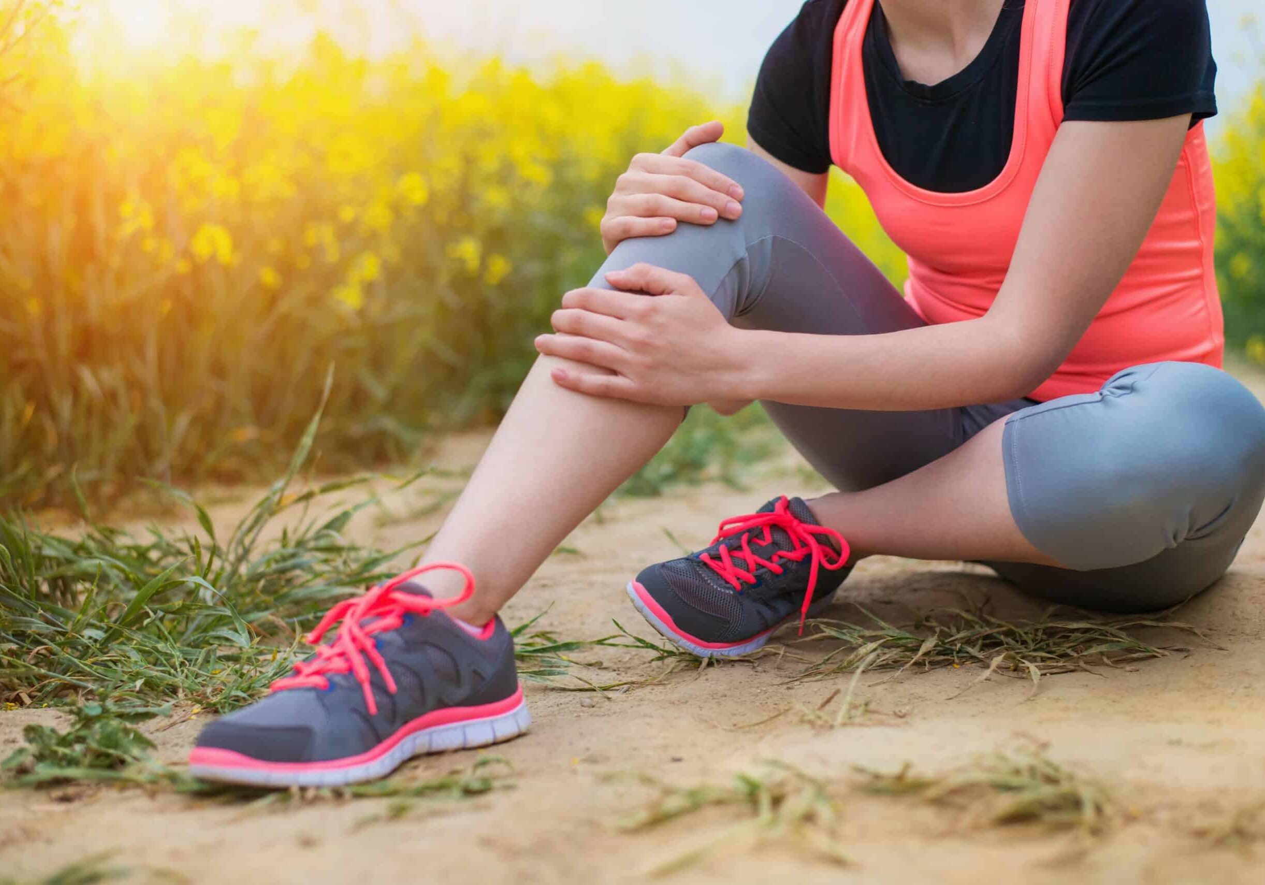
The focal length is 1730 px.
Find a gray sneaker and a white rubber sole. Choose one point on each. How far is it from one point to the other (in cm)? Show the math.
Gray sneaker: at (373, 696), depth: about 118.7 cm
White rubber sole: at (381, 763), depth: about 117.7 cm
Offset across the image: about 4.5 cm
Depth offset = 118.7 - 117.7 = 1.0 cm
Straight-line distance = sqrt(offset across the image^2 + depth offset^2) = sqrt(4.5^2 + 1.0^2) = 4.6 cm
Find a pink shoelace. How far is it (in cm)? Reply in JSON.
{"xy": [361, 636], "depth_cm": 120.9}
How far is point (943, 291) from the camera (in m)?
1.49
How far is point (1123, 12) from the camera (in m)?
1.25
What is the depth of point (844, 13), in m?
1.49
